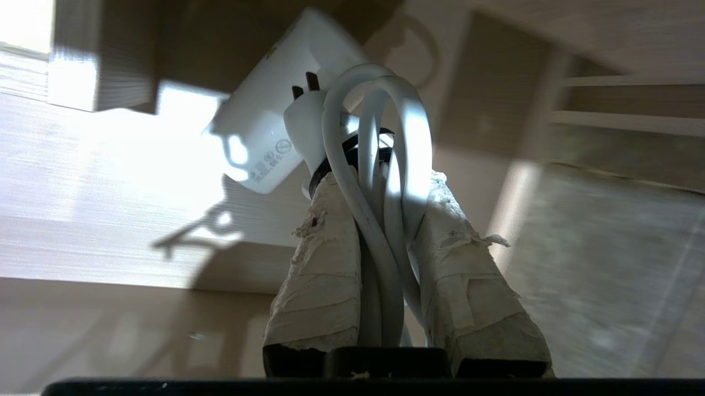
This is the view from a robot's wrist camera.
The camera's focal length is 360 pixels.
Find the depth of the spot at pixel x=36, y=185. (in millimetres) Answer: around 286 millimetres
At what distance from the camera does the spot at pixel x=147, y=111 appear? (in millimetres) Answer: around 295 millimetres
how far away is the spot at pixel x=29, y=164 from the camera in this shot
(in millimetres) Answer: around 281 millimetres
